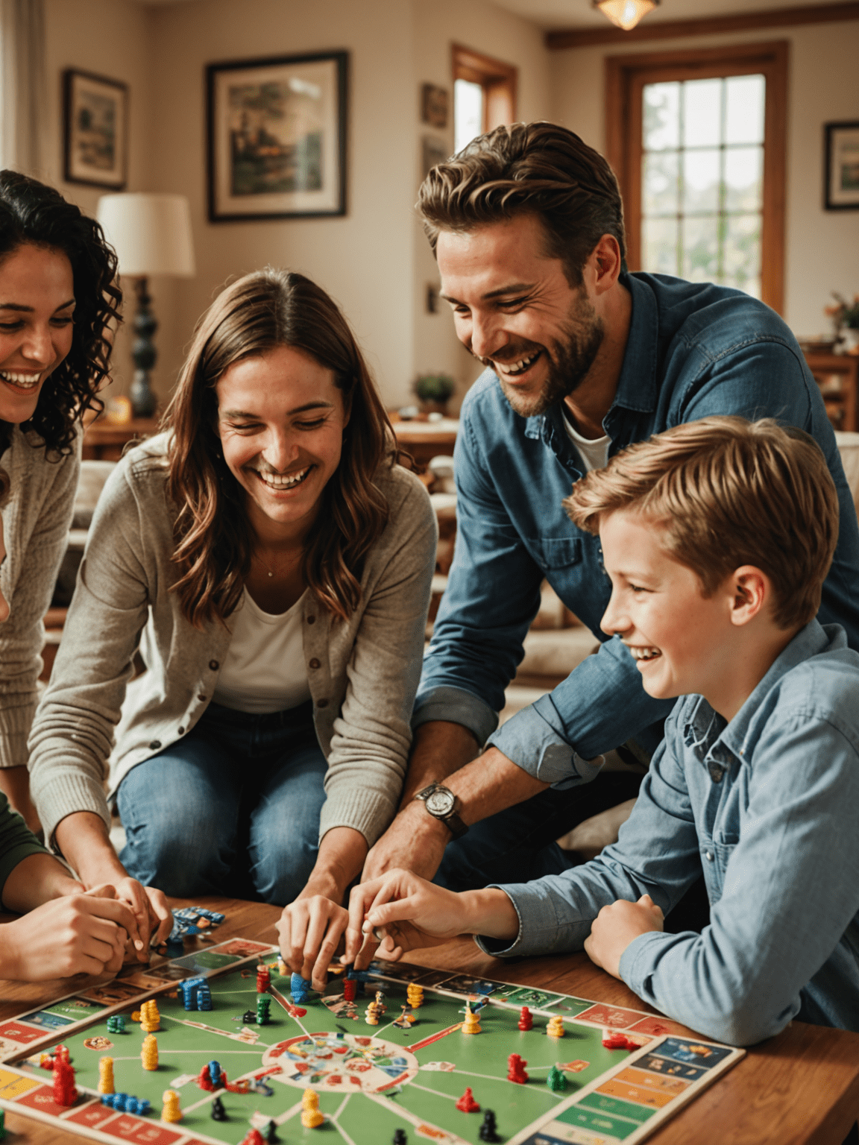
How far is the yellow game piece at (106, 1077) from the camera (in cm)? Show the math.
Endpoints: (104, 1055), (106, 1094)
Real size ≈ 3.1 cm
Size in pixels = √((106 - 104)² + (1094 - 1055)²) = 39 px
Focal length ≈ 1350 px
Distance from the camera = focal length × real size / size in pixels = 1350 × 3.1 / 39 = 107.3 cm
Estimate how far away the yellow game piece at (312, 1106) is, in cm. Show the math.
Endpoints: (309, 1088), (313, 1128)
Real size ≈ 3.1 cm
Size in pixels = √((313 - 309)² + (1128 - 1088)²) = 40 px
Distance from the camera = focal length × real size / size in pixels = 1350 × 3.1 / 40 = 104.6 cm
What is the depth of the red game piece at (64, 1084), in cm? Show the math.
Endpoints: (65, 1055), (65, 1107)
Real size ≈ 4.1 cm
Size in pixels = 1107 - 1055 = 52 px
Distance from the camera = focal length × real size / size in pixels = 1350 × 4.1 / 52 = 106.4 cm
